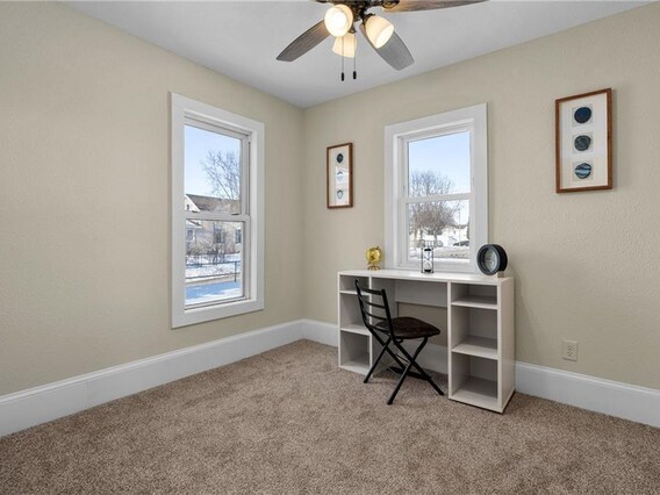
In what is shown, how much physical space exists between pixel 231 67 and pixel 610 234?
3.17 m

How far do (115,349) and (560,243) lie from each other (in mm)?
3224

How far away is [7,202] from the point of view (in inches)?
81.1

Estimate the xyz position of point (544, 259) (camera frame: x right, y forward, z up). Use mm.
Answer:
(1552, 2421, -88)

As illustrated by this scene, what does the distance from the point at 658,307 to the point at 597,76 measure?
153 centimetres

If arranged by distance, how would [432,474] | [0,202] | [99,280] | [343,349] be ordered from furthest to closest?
[343,349], [99,280], [0,202], [432,474]

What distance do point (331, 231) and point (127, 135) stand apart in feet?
6.59

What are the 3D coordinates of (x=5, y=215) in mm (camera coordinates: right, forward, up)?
(-1856, 2052, 183)

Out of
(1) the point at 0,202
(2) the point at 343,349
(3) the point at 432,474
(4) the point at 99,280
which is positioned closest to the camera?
(3) the point at 432,474

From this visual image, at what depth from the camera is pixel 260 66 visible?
2.98 meters

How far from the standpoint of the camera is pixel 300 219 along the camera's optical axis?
3965mm

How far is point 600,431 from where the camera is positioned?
1.95 m

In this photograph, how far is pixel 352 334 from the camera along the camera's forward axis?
10.4 ft

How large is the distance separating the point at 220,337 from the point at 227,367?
0.27 metres

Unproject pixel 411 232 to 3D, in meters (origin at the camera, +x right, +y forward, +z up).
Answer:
(0.78, 3.23, 0.14)

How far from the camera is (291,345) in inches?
144

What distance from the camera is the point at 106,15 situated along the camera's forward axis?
2352 mm

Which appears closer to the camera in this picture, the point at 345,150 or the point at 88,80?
the point at 88,80

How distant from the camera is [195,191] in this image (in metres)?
3.07

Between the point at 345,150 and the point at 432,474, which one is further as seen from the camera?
the point at 345,150

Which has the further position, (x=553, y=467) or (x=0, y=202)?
(x=0, y=202)

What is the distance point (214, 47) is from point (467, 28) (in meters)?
1.88

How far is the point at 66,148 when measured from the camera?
2270 millimetres
